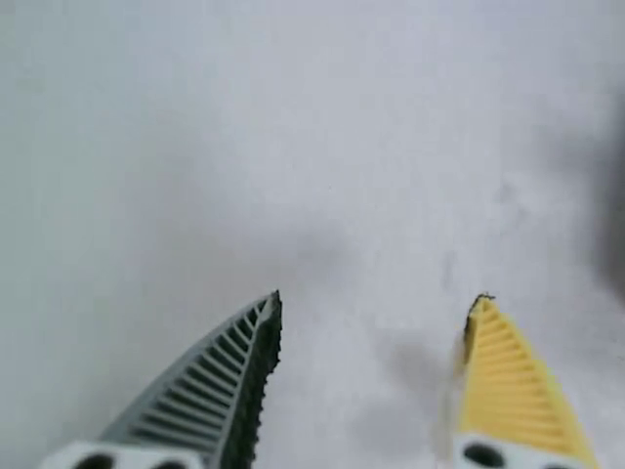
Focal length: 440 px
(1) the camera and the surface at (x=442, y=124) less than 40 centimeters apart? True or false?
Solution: true
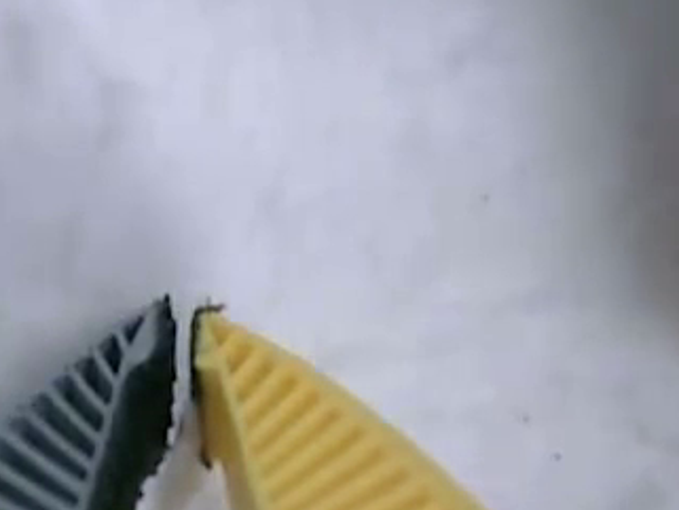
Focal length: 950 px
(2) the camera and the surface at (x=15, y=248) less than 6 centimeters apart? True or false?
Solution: false
